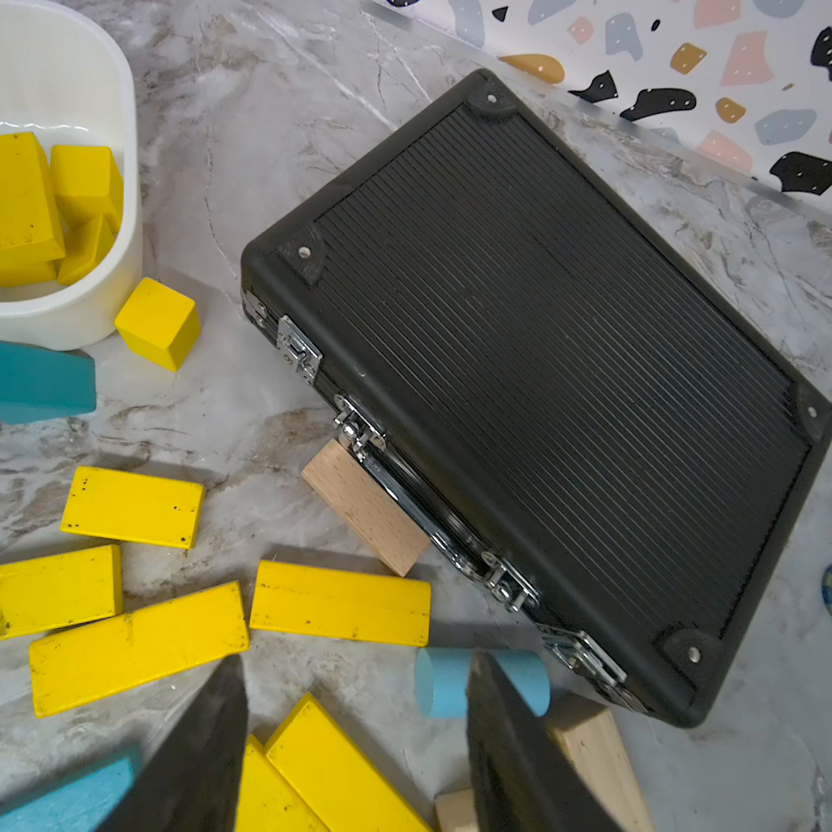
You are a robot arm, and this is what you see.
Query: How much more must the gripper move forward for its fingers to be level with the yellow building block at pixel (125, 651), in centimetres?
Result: 8.1 centimetres
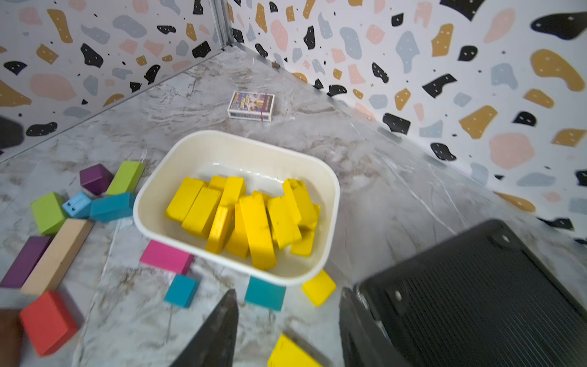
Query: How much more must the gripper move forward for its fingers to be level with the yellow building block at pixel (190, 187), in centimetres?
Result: 19.9 centimetres
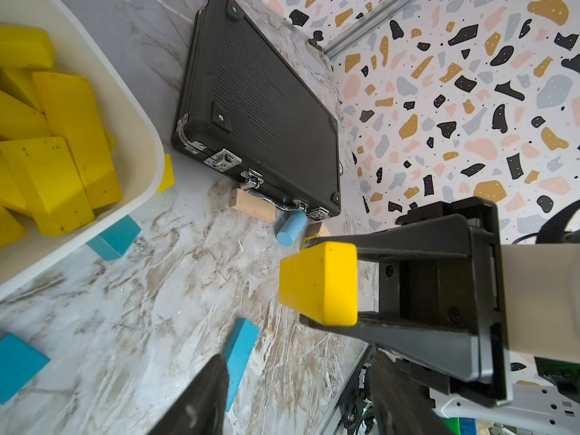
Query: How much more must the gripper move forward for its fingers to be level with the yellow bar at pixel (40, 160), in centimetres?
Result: 9.9 centimetres
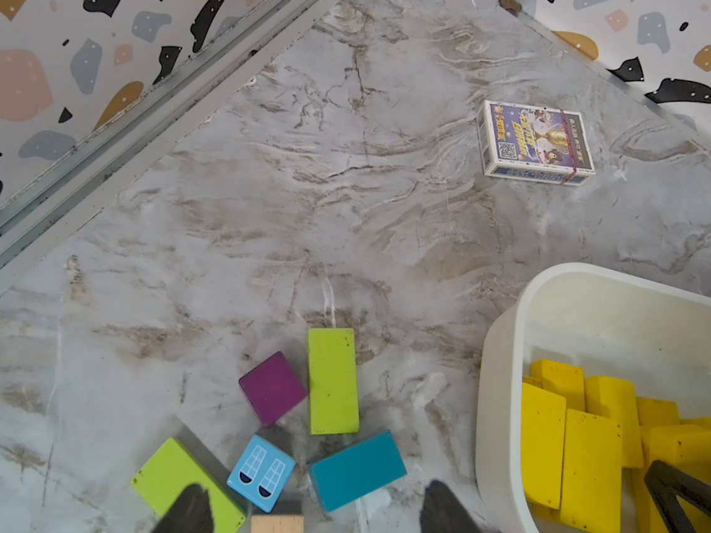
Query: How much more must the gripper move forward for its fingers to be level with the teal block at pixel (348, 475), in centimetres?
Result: 9.5 centimetres
